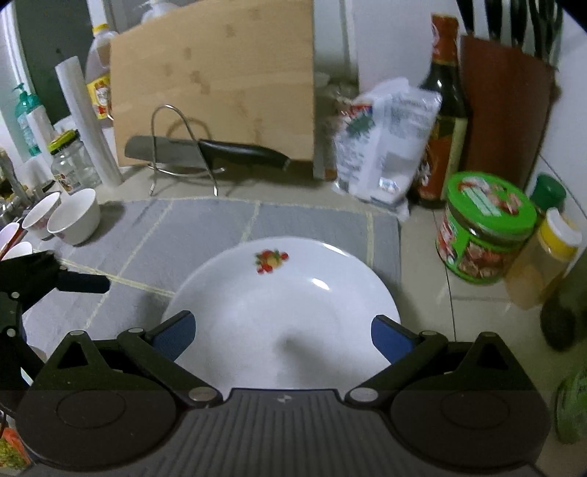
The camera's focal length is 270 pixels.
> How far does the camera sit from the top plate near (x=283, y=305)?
It's about 0.239 meters away.
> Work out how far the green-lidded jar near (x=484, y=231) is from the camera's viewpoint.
About 0.194 meters from the camera.
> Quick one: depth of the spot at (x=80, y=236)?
Somewhere near 0.353 meters.
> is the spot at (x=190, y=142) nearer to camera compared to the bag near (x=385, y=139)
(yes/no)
no
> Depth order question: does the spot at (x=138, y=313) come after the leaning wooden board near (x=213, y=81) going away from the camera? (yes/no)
no
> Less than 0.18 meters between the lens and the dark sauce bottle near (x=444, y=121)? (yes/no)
no
